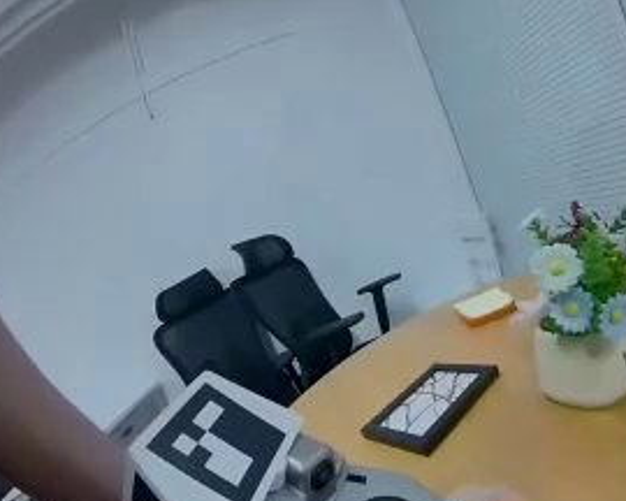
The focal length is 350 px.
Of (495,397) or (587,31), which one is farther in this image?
(587,31)

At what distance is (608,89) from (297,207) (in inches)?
59.12

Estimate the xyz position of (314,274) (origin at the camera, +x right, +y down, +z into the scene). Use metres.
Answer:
(0.004, 0.125, 1.918)

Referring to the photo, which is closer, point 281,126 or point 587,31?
point 587,31

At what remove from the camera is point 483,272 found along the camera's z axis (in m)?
1.733

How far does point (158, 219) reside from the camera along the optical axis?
2.003m

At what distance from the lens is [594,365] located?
0.214 metres

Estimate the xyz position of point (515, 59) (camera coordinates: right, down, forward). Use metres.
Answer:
(0.594, -0.679, 1.011)

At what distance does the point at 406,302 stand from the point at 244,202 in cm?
100.4

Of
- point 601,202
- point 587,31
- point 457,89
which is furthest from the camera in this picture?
point 457,89

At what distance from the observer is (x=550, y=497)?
16.5 centimetres

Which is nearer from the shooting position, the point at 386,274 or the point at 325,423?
the point at 325,423

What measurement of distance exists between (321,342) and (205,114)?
1378 mm

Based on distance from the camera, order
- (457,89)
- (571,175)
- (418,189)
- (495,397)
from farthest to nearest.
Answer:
(418,189) → (457,89) → (571,175) → (495,397)

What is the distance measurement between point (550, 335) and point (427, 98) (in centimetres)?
185.9

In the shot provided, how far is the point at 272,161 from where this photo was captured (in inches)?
77.11

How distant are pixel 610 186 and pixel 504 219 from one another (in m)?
0.694

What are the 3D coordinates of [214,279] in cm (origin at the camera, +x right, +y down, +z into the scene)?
(-49.7, 13.4, 189.3)

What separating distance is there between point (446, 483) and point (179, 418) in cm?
22.5

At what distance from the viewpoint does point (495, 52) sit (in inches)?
43.93

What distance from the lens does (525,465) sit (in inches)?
8.26

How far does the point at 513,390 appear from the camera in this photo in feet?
1.045

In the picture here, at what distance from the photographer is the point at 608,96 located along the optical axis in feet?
2.201
